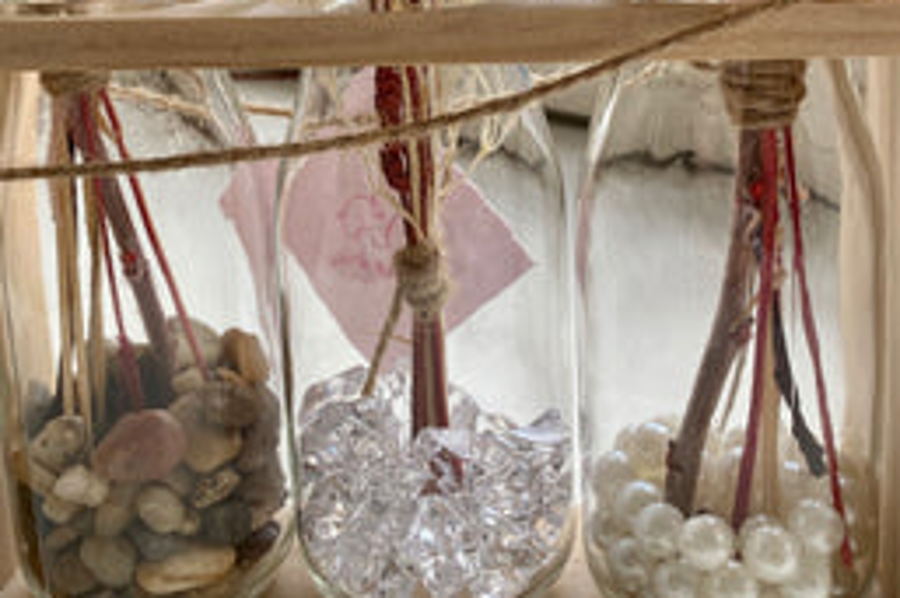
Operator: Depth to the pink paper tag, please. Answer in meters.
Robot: 0.506 m
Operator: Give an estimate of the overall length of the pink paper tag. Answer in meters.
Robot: 0.064 m
